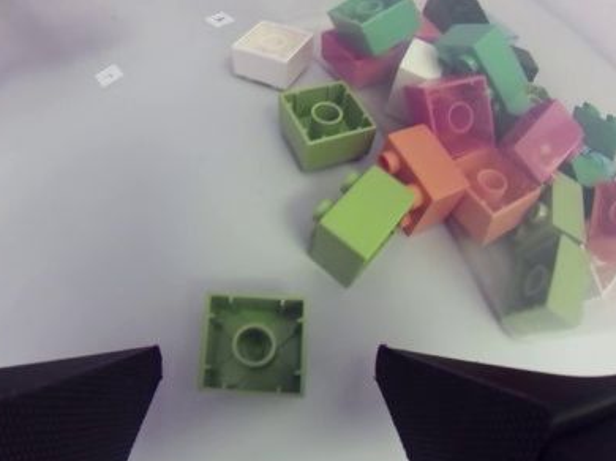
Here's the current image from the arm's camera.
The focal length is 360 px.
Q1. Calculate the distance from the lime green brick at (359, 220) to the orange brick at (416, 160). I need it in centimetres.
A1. Just about 3.5 centimetres.

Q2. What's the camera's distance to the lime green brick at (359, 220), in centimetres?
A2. Somewhere near 11.1 centimetres.

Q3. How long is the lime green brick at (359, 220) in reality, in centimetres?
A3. I'd put the lime green brick at (359, 220) at 4.0 centimetres.

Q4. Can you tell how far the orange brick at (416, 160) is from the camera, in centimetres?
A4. 12.0 centimetres from the camera.

